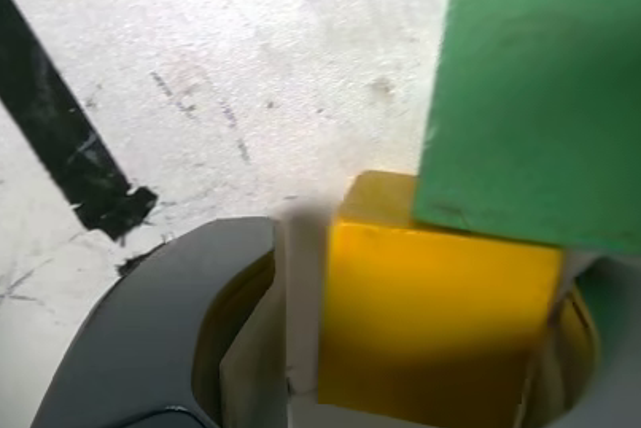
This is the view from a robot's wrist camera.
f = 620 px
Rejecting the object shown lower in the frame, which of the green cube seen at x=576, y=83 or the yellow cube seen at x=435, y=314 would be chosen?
the green cube
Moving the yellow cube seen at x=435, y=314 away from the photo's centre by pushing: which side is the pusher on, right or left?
left
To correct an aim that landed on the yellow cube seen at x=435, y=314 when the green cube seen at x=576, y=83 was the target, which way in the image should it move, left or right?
right
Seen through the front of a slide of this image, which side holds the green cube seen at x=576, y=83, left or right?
right
